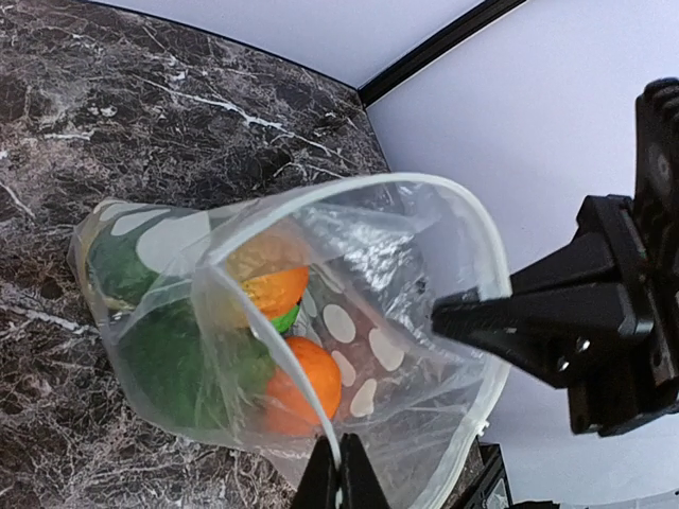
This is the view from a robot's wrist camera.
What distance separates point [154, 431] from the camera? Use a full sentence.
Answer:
The scene depth at point [154, 431] is 217 millimetres.
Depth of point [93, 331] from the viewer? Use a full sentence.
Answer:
The distance between the lens and point [93, 331] is 214 millimetres.
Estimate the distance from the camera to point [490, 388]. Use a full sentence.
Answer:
In this image, the depth of point [490, 388] is roughly 167 millimetres.
